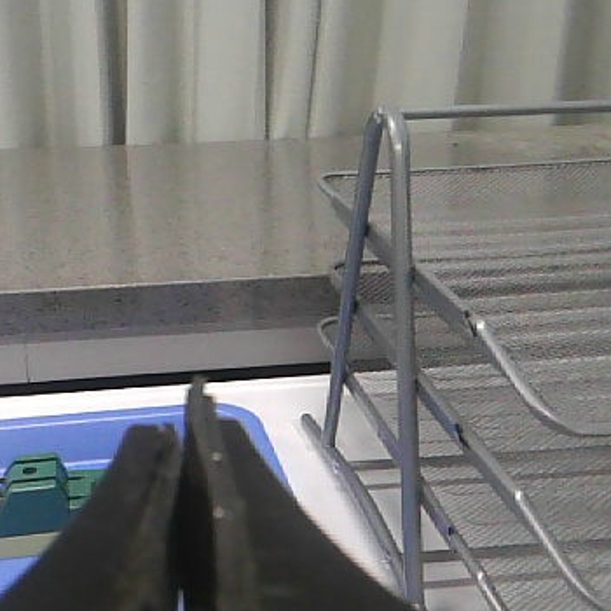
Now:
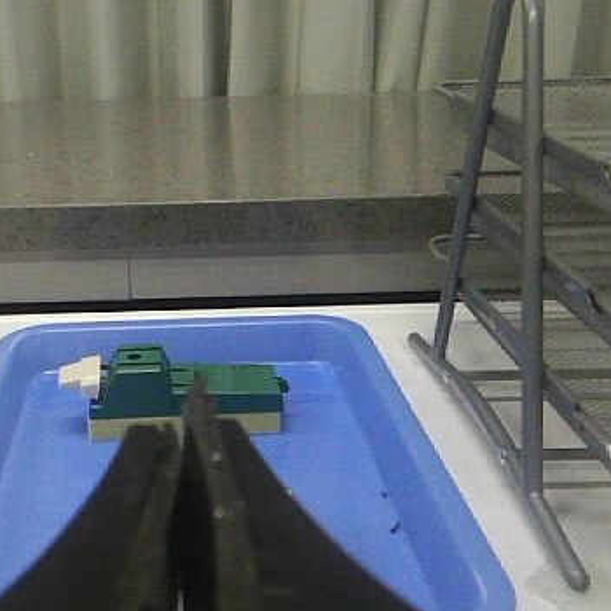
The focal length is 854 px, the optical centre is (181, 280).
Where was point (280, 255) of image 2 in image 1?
[176, 335]
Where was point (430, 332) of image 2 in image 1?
[321, 415]
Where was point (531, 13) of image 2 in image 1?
[397, 146]
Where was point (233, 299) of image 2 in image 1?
[131, 378]
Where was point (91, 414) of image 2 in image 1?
out of view
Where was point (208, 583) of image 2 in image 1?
on the gripper
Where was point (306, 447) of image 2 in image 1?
hidden
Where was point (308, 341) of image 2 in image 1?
hidden
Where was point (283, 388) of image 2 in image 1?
hidden
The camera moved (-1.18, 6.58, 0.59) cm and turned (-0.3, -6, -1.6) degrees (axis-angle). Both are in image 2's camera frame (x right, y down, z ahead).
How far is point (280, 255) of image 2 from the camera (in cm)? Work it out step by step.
Same point in image 1: (176, 335)
Lens distortion: small
Corrected for the turn = (176, 335) rotated by (0.3, 6, 1.6) degrees = (264, 332)
Shift in y = 332 - 255 = 77 px
Pixels from centre = 332 - 280 = 52 px
Depth = (focal length * move down - pixels from centre * move ahead) / shift = (854 * 6.58 - 52 * 0.59) / 77 = (5619.32 - 30.68) / 77 = 5588.64 / 77 = 72.6 cm
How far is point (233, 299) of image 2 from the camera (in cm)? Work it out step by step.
Same point in image 1: (131, 378)
Lens distortion: small
Corrected for the turn = (131, 378) rotated by (0.3, 6, 1.6) degrees = (218, 373)
Shift in y = 373 - 299 = 74 px
Pixels from centre = 373 - 280 = 93 px
Depth = (focal length * move down - pixels from centre * move ahead) / shift = (854 * 6.58 - 93 * 0.59) / 74 = (5619.32 - 54.87) / 74 = 5564.45 / 74 = 75.2 cm
